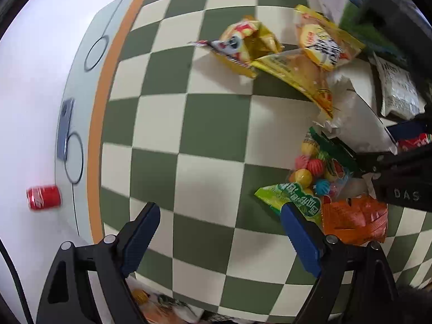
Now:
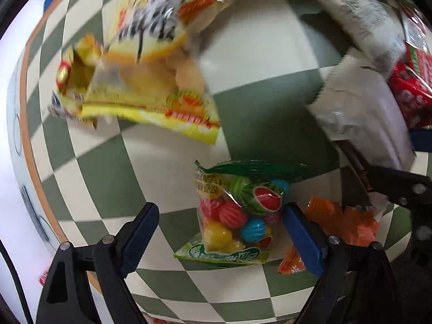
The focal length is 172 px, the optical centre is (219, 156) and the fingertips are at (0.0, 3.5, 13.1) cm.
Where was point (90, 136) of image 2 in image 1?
[217, 84]
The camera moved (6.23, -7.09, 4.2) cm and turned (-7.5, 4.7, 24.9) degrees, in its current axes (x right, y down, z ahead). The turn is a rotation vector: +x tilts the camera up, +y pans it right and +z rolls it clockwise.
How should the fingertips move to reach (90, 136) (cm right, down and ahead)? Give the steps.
In image 1: (217, 84)
Lens distortion: too large to triangulate
Depth ≈ 12.1 cm
Right of the camera ≈ -11.5 cm
Down from the camera ≈ -1.7 cm
Offset = (right, down, depth) - fingertips = (-11.5, -1.7, 12.1) - (0.0, 3.5, 13.1) = (-11.5, -5.2, -1.0) cm
Is that point where the fingertips would close? no
